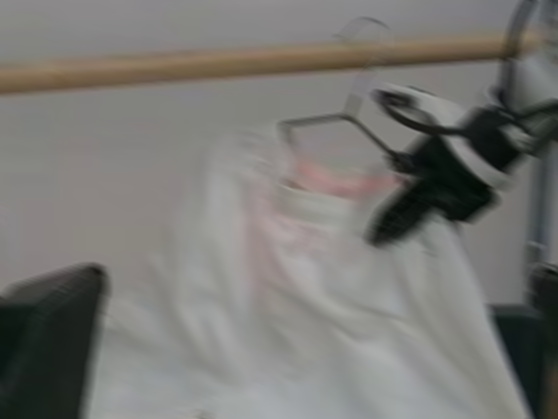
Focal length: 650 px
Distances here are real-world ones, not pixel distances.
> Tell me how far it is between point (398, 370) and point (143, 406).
23.2 cm.
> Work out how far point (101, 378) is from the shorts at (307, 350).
19.5 cm.
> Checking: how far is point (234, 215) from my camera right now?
59.0 cm.
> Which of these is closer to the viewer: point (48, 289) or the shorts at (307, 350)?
Point (48, 289).
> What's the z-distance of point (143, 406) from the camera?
57.9 cm.
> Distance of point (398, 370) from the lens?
53.1 cm.
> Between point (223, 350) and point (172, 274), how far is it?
8.3 cm.
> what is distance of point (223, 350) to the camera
57.9 cm.
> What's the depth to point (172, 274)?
59.2 cm.
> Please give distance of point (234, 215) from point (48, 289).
50.3 cm.
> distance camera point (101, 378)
59.5 cm.
